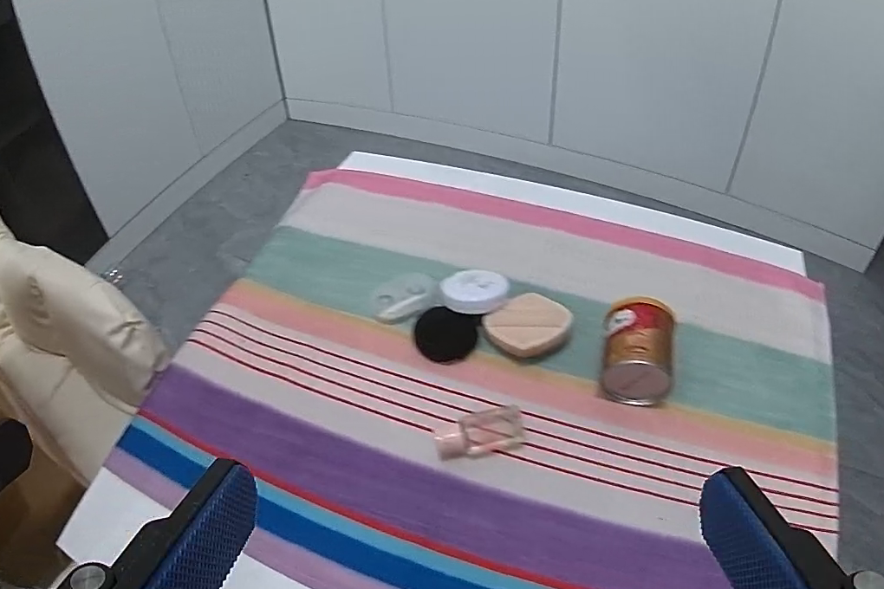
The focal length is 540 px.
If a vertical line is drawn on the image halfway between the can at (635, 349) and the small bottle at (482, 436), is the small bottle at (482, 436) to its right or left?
left
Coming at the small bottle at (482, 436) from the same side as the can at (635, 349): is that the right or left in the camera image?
right
